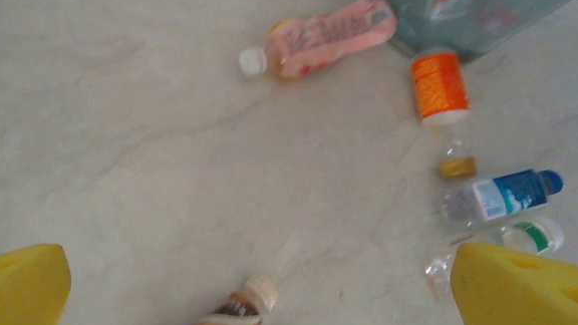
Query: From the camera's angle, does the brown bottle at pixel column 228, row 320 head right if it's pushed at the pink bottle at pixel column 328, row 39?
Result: yes
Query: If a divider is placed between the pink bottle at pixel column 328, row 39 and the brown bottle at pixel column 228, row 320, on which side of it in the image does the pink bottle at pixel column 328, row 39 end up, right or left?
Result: right
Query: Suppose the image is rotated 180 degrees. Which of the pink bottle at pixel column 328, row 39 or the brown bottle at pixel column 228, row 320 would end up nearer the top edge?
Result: the brown bottle
